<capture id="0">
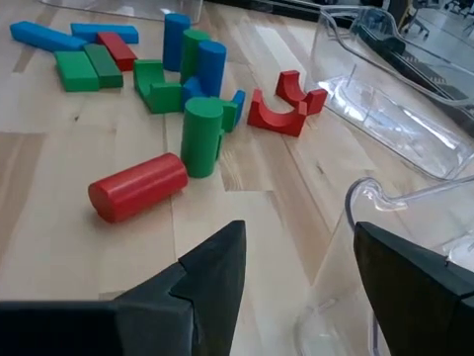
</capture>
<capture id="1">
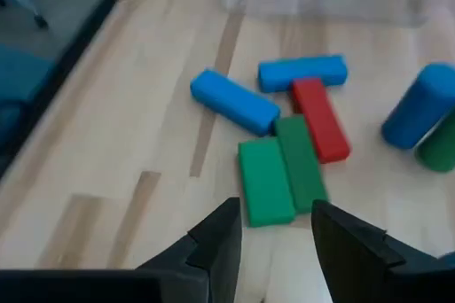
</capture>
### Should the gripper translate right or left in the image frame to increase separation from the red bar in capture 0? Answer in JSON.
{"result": "right"}

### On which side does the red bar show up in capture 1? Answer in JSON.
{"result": "right"}

